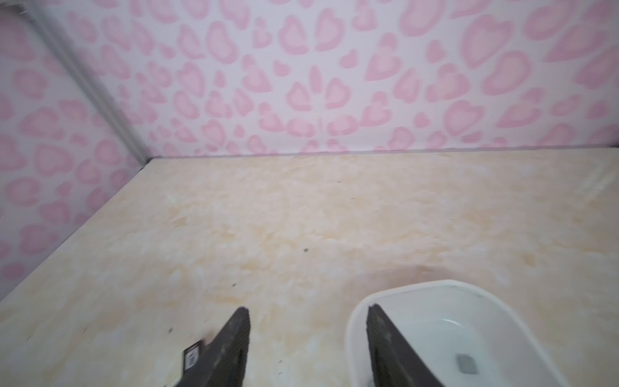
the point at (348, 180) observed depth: 45.7 cm
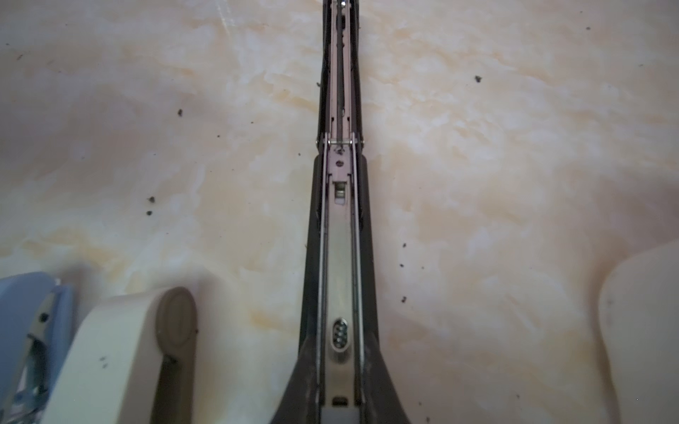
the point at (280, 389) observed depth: 10.2 cm
